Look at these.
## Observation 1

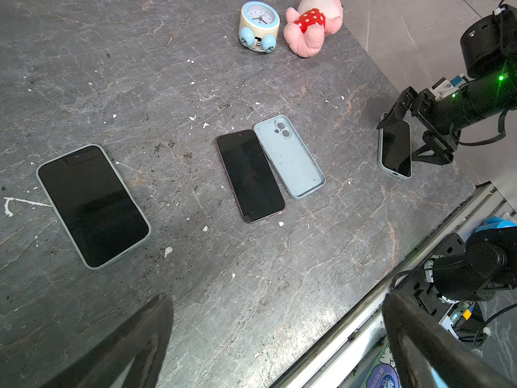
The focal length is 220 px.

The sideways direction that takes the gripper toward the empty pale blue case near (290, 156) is right.
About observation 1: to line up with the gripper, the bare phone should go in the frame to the right.
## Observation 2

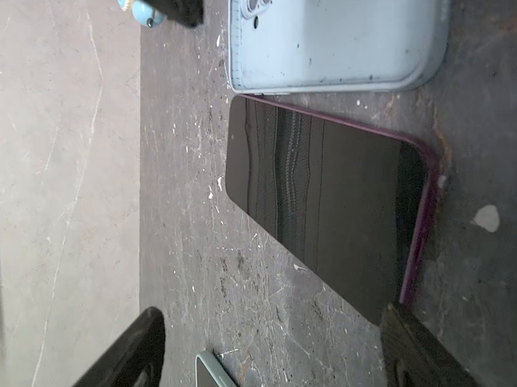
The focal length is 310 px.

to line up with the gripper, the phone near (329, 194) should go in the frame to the left.
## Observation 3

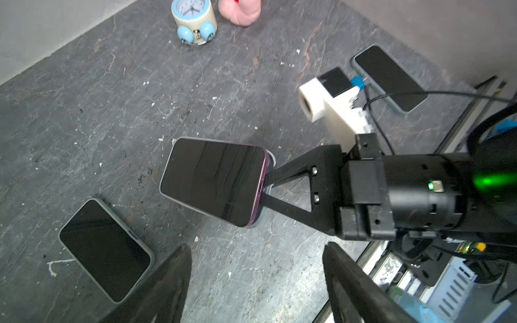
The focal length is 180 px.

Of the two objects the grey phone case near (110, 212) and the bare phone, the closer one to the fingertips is the bare phone.
